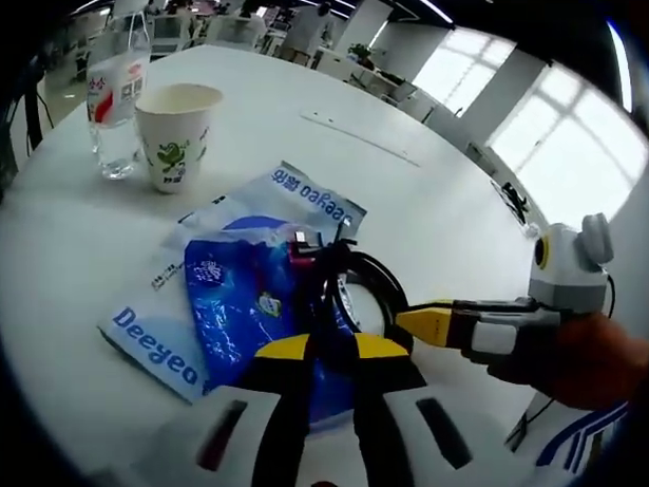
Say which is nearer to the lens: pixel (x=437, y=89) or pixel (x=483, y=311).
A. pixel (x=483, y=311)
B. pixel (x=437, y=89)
A
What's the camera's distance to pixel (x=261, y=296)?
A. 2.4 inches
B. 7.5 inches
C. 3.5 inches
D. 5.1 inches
D
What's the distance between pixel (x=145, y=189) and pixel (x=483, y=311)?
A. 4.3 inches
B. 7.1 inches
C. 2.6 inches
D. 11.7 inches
D
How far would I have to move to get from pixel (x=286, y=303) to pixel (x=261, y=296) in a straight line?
0.6 inches.
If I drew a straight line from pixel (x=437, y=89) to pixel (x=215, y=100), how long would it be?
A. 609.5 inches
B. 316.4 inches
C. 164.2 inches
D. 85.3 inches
C
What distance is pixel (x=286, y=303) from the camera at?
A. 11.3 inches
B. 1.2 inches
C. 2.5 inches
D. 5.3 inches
D
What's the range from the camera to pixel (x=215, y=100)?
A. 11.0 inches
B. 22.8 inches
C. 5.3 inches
C
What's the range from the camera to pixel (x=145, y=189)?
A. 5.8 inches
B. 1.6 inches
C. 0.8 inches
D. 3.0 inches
A
